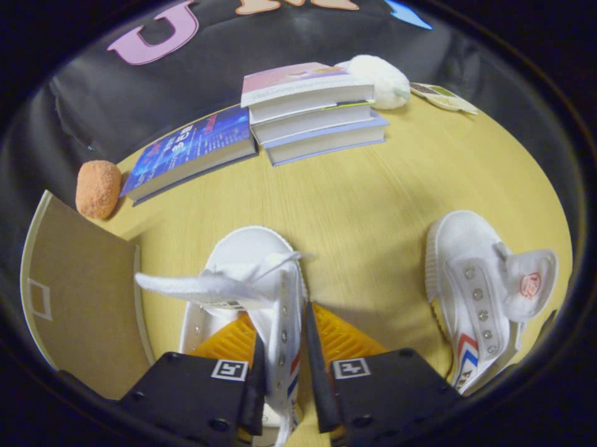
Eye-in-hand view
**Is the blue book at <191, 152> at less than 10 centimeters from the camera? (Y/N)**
N

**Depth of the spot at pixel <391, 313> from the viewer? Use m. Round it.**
0.14

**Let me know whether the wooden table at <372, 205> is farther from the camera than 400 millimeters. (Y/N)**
N

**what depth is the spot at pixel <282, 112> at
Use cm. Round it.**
20

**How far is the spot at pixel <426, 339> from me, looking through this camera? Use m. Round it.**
0.12

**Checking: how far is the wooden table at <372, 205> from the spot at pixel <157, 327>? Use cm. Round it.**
28

